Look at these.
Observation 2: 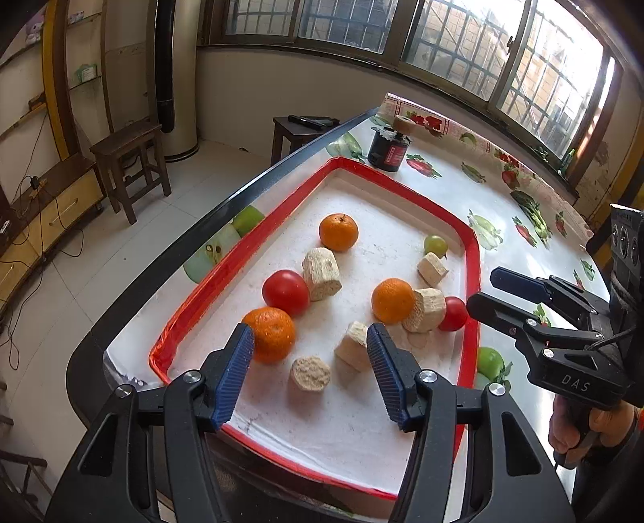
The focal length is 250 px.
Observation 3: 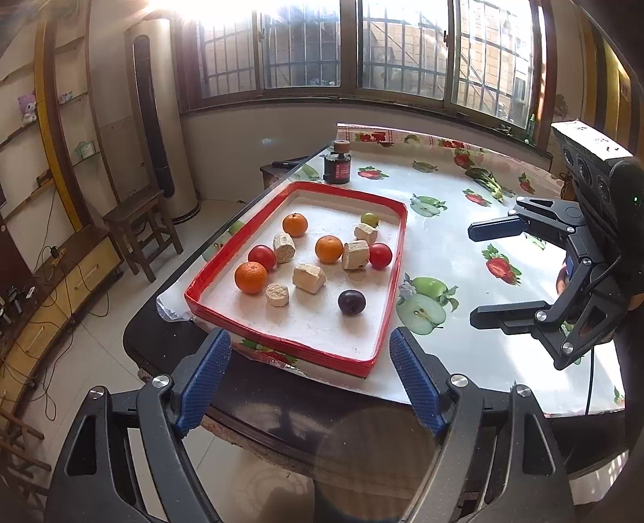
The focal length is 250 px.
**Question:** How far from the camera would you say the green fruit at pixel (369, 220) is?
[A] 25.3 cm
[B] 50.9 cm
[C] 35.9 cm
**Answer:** C

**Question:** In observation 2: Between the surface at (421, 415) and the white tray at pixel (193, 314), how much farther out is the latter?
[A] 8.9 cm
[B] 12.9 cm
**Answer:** A

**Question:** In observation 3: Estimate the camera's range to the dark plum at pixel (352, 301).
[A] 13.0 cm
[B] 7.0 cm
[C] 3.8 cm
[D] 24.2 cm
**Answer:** D

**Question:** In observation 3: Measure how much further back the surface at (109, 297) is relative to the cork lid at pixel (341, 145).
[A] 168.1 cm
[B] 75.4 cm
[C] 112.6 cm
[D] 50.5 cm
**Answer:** B

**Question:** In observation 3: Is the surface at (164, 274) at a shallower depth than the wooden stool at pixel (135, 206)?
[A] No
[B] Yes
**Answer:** A

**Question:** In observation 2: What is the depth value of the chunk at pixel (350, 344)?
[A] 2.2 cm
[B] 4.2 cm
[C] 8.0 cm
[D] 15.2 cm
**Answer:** D

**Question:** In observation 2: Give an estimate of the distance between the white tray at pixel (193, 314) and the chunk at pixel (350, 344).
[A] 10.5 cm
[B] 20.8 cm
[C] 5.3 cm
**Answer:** A

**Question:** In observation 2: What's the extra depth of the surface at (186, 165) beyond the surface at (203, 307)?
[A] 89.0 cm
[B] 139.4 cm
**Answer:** B

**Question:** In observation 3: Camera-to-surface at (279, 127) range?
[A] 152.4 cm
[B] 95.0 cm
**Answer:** A

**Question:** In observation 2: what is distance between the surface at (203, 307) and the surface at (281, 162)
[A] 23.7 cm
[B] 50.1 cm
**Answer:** A

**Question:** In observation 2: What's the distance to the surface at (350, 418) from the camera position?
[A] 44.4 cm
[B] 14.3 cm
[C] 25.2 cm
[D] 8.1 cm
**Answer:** B

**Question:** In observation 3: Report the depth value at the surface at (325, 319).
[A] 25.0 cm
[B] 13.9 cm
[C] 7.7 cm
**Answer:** A

